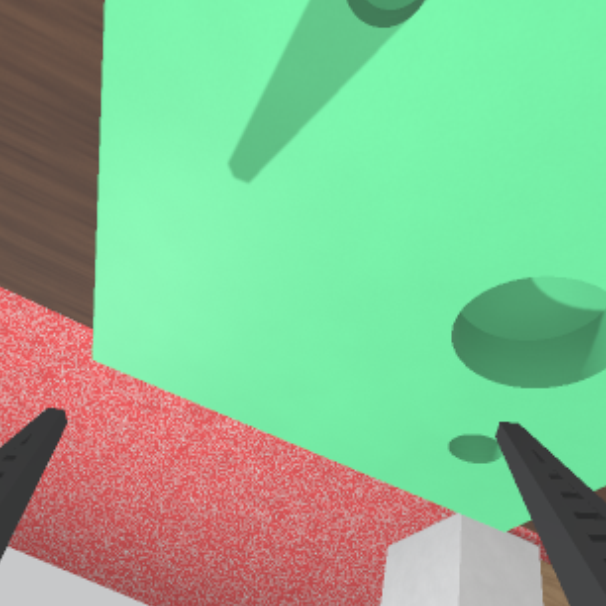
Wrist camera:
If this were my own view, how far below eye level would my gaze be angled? 46°.
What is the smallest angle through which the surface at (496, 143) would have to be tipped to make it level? 0°.
